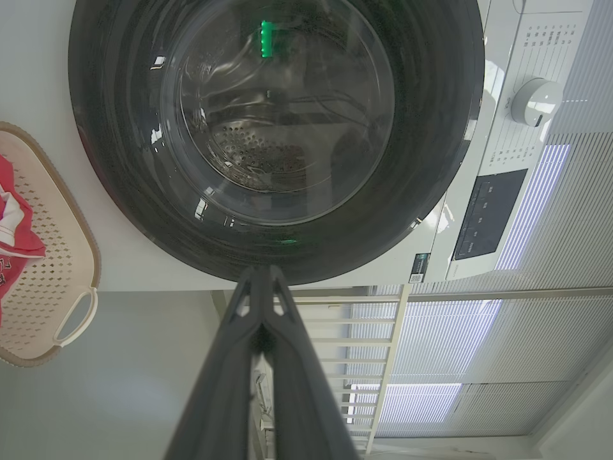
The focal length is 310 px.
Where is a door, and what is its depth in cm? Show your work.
Position in the image: (426, 159)
Opposite edges: (83, 142), (462, 142)
Size in pixels = 462 - 83 = 379 px
Real size ≈ 49.1 cm
Depth = focal length * real size / size in pixels = 310 * 49.1 / 379 = 40.2 cm
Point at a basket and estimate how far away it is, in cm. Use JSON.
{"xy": [62, 191], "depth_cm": 49.2}
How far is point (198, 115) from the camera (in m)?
0.461
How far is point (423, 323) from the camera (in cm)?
188.6
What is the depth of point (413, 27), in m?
0.333
